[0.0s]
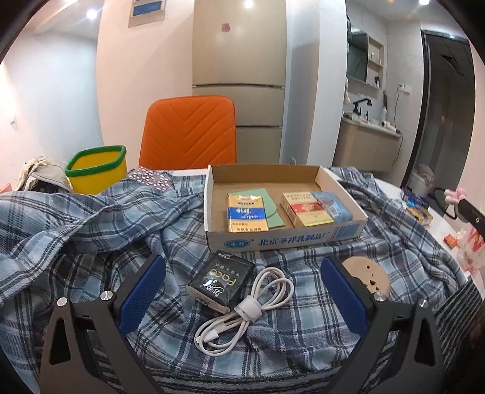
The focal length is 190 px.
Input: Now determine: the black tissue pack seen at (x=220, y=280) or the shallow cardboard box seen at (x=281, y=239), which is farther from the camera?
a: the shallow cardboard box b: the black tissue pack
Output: a
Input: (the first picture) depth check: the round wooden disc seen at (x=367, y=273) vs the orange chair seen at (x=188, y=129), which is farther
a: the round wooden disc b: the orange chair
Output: b
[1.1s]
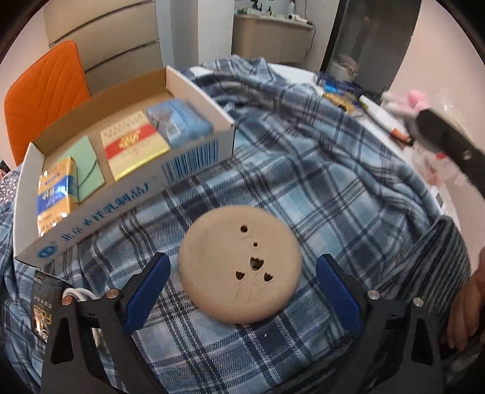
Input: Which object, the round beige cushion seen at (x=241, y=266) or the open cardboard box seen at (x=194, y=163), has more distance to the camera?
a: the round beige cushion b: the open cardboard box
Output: b
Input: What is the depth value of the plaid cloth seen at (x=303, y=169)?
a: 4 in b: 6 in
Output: b
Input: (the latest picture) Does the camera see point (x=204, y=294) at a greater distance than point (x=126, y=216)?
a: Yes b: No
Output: b
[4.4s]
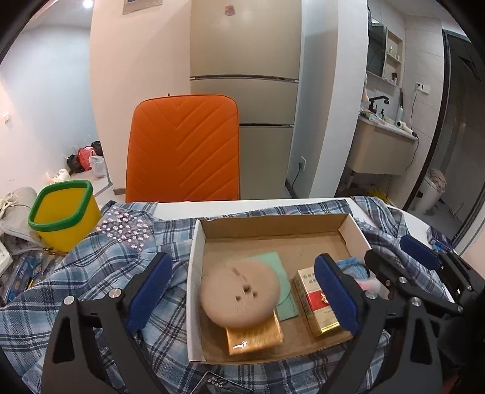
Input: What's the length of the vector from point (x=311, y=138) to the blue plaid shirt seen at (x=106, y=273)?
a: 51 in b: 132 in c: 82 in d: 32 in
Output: a
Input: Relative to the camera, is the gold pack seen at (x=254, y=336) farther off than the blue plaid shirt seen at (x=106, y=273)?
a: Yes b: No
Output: b
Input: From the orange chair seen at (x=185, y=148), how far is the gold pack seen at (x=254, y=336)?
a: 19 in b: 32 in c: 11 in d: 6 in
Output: a
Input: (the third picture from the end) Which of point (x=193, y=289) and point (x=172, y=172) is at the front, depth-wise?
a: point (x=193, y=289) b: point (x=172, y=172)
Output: a
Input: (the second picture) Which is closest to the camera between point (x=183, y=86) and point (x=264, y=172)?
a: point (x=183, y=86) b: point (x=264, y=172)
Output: b
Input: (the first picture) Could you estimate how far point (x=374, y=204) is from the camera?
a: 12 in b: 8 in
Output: a
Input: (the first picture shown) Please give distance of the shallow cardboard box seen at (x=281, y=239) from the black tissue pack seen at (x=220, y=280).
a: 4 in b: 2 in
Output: a
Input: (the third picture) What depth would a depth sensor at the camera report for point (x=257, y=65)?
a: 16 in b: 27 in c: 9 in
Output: b
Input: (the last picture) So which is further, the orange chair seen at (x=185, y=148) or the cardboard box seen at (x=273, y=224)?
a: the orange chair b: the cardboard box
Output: a
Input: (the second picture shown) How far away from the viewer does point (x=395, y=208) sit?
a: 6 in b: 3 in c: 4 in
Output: a
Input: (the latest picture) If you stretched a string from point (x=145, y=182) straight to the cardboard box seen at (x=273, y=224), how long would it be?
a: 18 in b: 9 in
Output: a
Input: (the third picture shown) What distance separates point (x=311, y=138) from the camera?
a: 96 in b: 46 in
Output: b
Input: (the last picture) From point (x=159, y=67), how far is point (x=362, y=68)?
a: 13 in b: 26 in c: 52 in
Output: c
